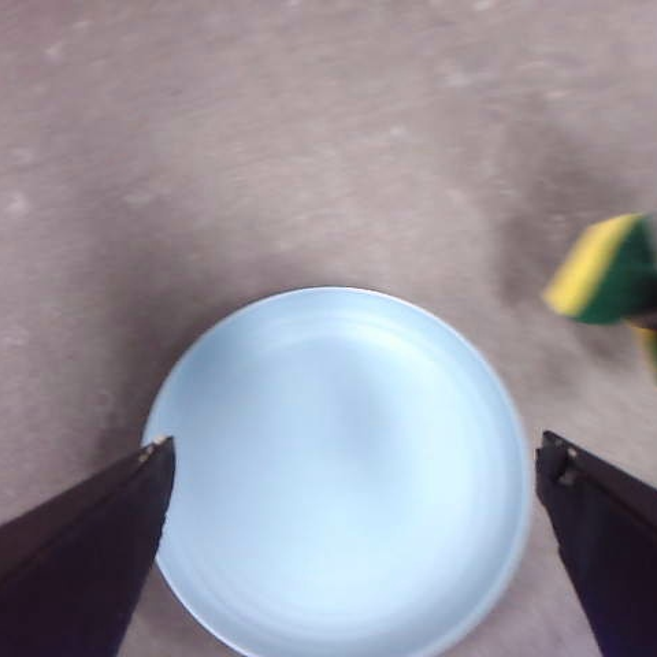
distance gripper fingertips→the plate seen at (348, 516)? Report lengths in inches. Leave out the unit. 8
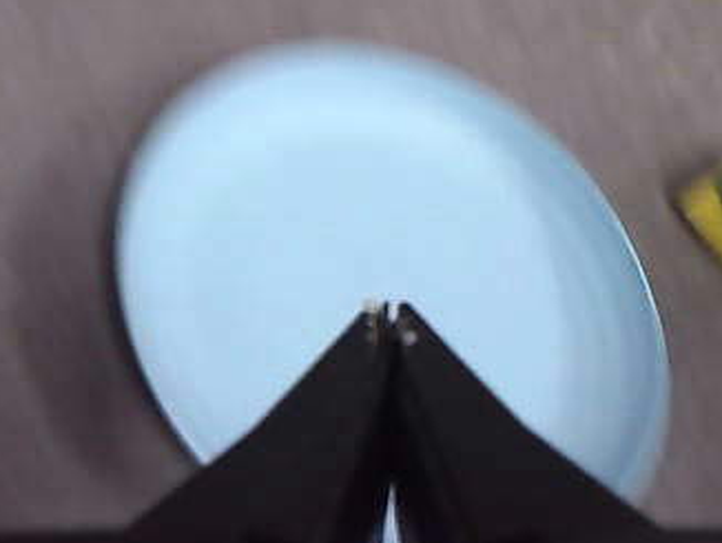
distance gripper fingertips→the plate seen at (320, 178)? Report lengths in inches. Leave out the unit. 10
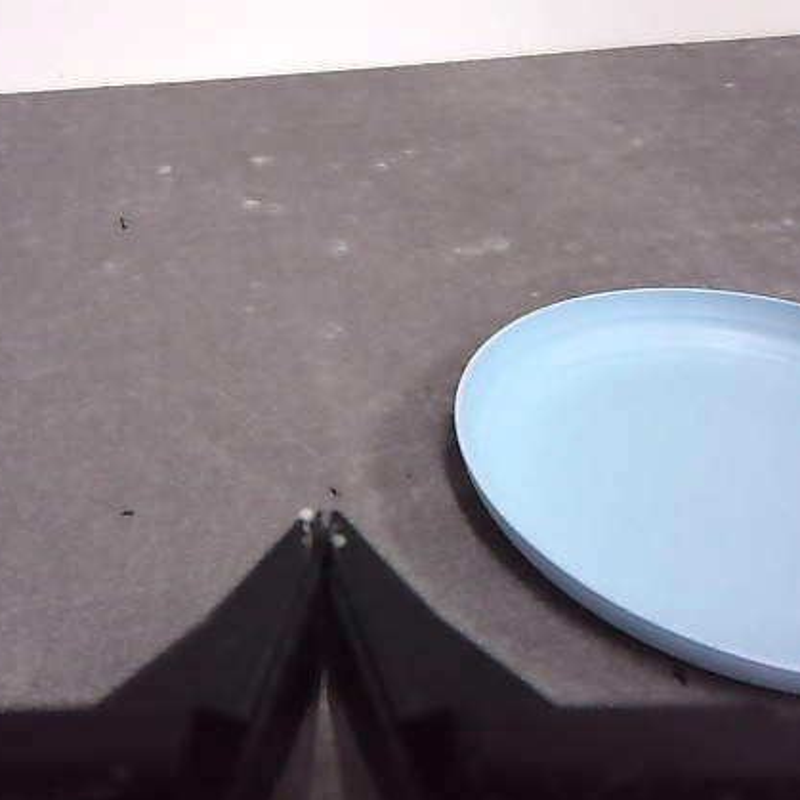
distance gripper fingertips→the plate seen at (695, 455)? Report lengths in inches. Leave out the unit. 9
